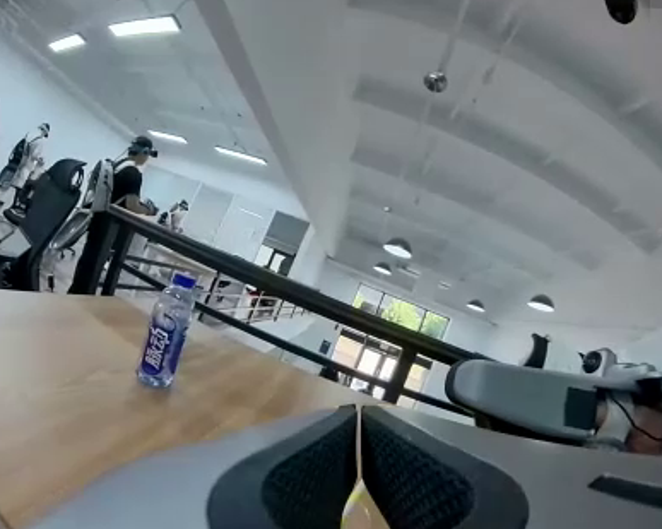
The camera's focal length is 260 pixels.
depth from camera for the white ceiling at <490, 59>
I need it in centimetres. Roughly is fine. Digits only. 203
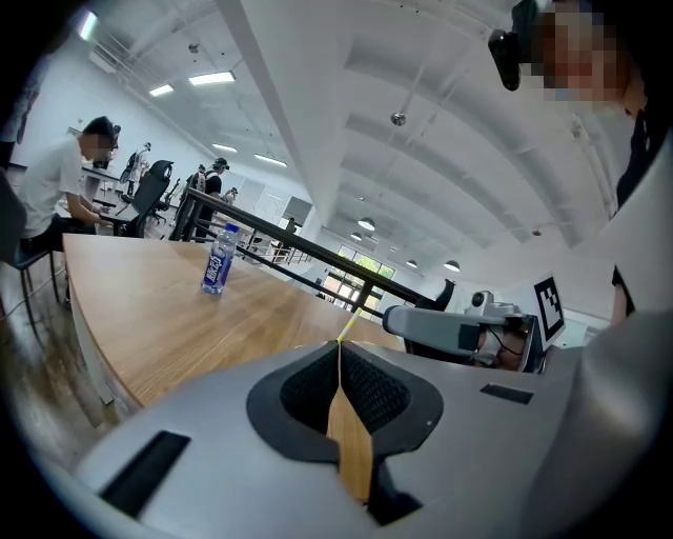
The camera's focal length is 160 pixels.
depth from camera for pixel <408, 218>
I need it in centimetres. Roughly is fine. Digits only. 518
